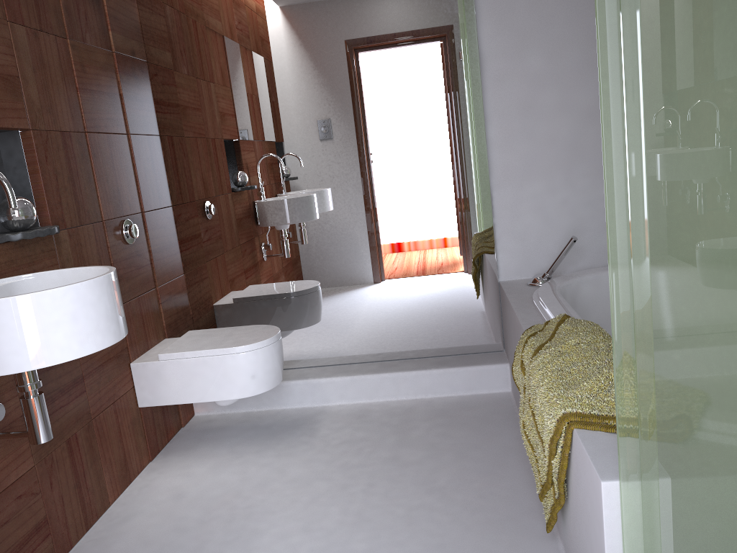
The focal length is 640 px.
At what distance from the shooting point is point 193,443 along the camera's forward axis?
103 inches

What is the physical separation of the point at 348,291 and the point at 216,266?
63cm

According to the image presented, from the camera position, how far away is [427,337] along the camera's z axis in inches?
115

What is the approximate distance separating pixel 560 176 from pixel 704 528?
211cm

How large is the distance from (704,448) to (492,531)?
1.11 m

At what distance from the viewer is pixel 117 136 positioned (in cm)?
249

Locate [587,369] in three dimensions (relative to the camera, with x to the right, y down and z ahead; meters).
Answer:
(0.53, 0.22, 1.55)

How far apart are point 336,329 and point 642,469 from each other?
198 cm

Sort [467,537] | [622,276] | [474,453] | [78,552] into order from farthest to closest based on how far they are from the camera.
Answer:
[474,453], [78,552], [467,537], [622,276]

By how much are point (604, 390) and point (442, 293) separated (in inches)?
58.5

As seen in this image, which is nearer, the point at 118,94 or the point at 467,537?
the point at 467,537

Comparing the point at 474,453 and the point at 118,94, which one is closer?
the point at 474,453

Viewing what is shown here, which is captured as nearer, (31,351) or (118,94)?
(31,351)

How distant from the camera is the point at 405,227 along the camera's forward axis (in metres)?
2.84

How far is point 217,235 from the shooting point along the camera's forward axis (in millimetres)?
2929

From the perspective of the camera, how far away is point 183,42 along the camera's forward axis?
278 centimetres

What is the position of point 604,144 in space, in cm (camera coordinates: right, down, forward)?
(37, -21, 101)

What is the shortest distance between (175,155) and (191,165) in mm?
81

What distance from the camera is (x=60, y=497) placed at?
1.92 metres

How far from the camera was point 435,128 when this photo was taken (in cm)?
274

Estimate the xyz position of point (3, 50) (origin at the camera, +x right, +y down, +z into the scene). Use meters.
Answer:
(-1.07, -0.66, 1.87)

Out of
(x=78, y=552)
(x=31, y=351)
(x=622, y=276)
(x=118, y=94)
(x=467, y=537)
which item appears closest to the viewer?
(x=622, y=276)

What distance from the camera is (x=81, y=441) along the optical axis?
2.06 m
